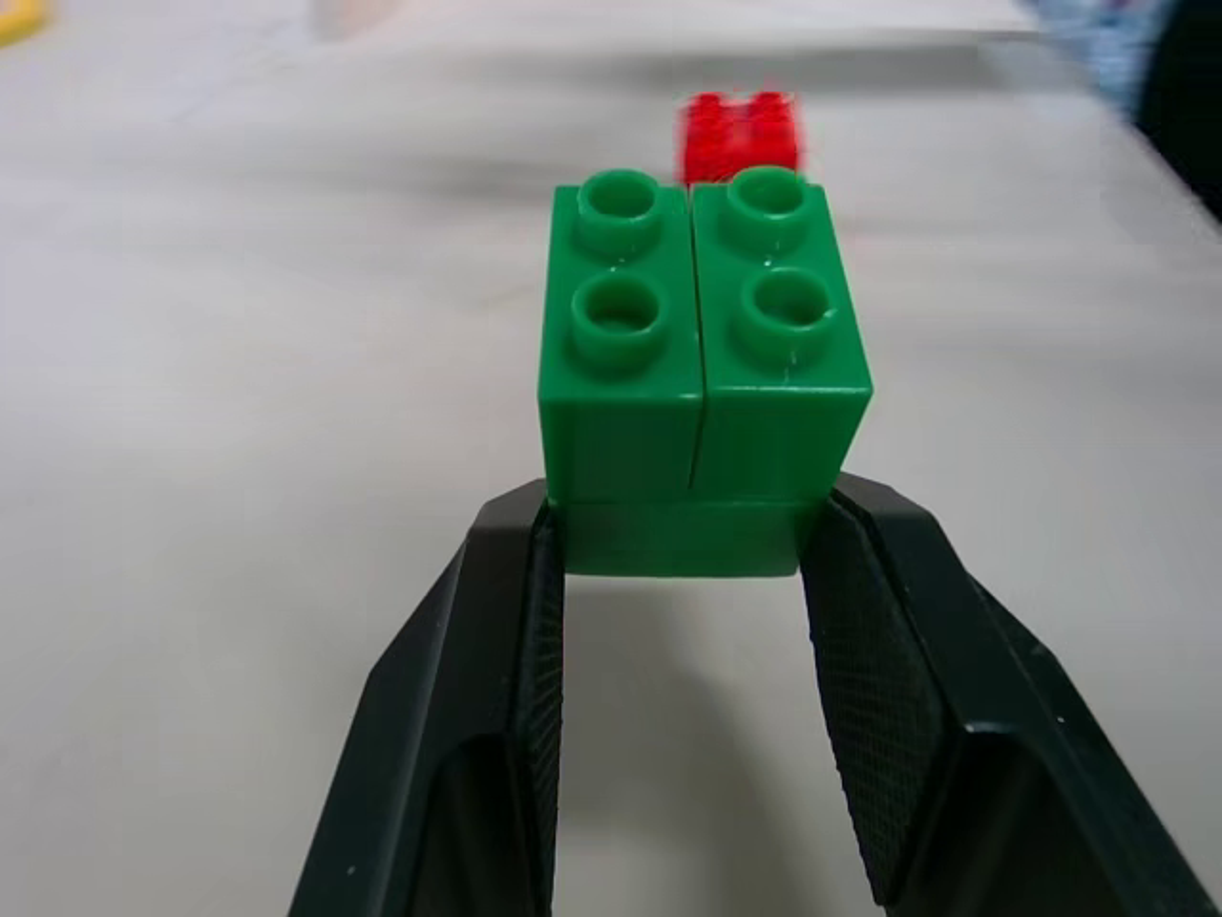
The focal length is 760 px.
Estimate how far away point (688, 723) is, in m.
0.11
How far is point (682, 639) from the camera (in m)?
0.12
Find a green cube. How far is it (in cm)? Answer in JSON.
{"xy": [621, 377], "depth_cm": 7.5}
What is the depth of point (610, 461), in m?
0.08
